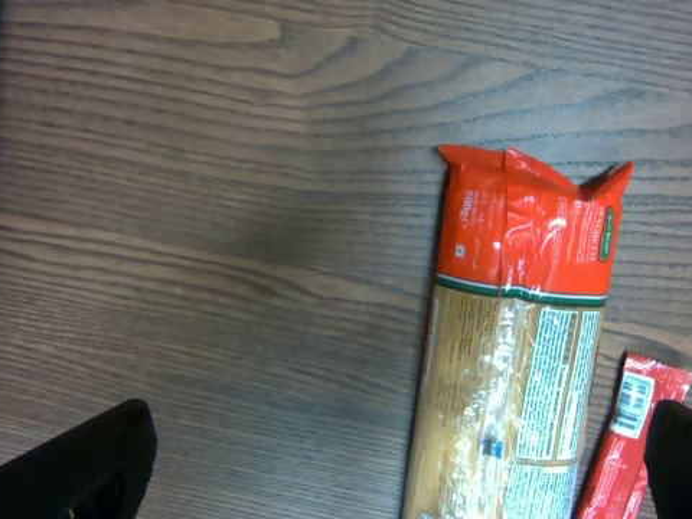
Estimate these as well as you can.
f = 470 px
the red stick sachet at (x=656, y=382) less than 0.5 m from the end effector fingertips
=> Yes.
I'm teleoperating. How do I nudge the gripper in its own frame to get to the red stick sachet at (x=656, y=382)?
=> Right: 0.137 m; down: 0.092 m; forward: 0.119 m.
